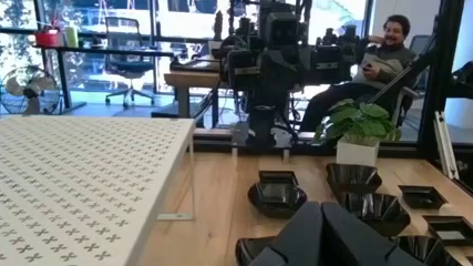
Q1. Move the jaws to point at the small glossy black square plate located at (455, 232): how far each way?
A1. right: 216 millimetres, down: 207 millimetres

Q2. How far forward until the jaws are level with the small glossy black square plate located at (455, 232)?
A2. 328 millimetres

